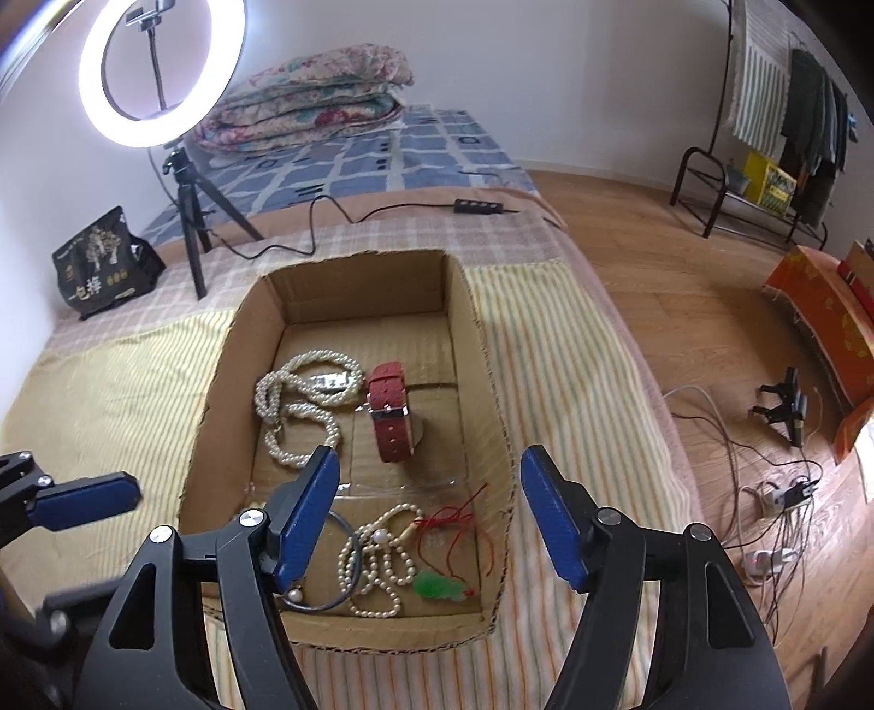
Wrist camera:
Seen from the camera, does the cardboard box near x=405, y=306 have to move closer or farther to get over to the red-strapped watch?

closer

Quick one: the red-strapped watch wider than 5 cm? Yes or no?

No.

